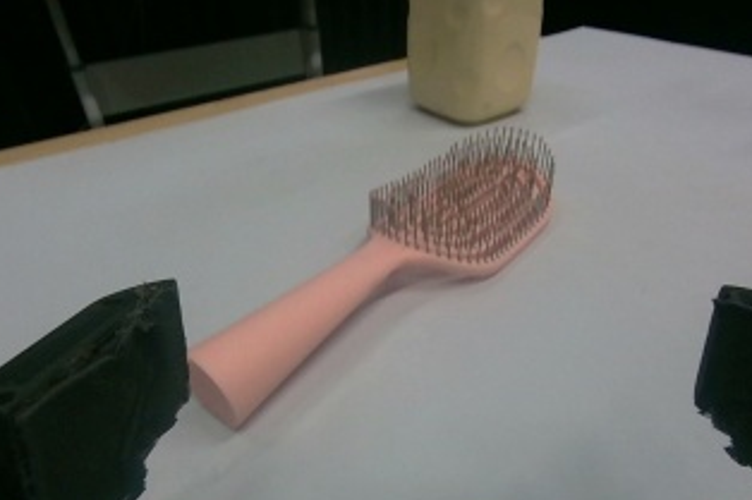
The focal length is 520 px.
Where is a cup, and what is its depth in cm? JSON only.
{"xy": [472, 53], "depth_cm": 36.8}
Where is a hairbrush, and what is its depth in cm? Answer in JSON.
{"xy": [401, 252], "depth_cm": 22.6}
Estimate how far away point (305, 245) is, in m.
0.272
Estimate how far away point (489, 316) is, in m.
0.225
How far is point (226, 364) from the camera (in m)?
0.167
